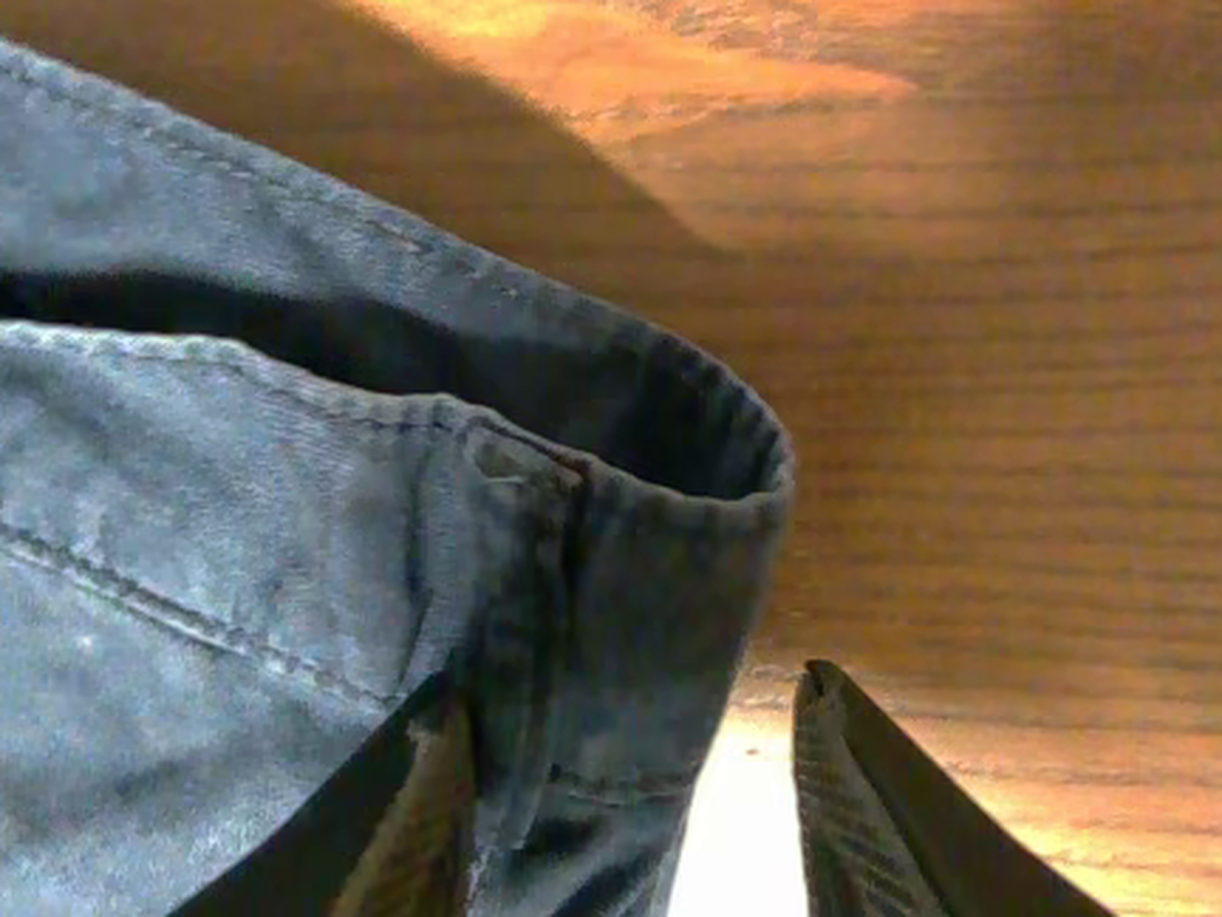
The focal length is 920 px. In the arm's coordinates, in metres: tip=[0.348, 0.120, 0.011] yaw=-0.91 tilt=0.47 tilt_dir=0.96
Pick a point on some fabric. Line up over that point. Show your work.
Fabric: at (205, 462)
Spot straight below the gripper: (643, 706)
Offset right in the picture ~ -0.060 m
Offset up in the picture ~ 0.027 m
Picture right, in the arm's axes = (cos(yaw), sin(yaw)) = (cos(-0.91), sin(-0.91)) = (0.614, -0.790)
Picture up, in the arm's axes = (-sin(yaw), cos(yaw)) = (0.790, 0.614)
Move = offset right * picture right + offset up * picture up = -0.060 * (0.614, -0.790) + 0.027 * (0.790, 0.614) = (-0.016, 0.064) m
Target = tip + move = (0.348, 0.120) + (-0.016, 0.064) = (0.332, 0.184) m
Length of the move = sqrt((-0.016)**2 + 0.064**2) = 0.066 m
Lined up already (within 0.02 m)? 0.066 >= 0.02, so no
